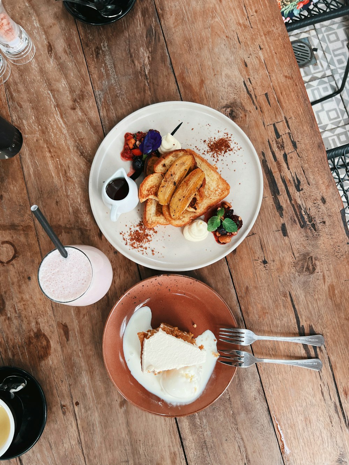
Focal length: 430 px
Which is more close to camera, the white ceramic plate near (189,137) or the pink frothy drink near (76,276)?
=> The pink frothy drink is closer.
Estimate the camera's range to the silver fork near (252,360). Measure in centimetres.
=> Roughly 68.0 cm from the viewpoint.
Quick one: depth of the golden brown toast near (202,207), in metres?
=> Maybe 0.678 m.
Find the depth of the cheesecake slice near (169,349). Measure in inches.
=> 26.4 in from the camera.
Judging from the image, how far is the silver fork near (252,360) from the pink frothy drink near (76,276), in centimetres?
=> Estimated: 30.9 cm.
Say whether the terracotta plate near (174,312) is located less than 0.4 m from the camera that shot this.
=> No.
